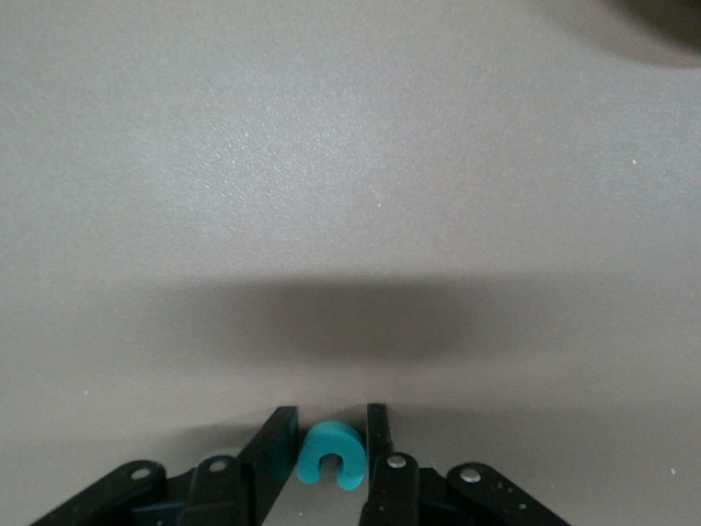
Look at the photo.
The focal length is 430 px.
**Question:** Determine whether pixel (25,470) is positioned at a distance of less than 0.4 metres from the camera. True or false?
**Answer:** True

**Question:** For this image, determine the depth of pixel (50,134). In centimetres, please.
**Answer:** 14.0 centimetres

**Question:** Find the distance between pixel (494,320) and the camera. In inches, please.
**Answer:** 6.1 inches

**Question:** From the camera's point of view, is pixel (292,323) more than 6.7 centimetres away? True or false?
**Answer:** True

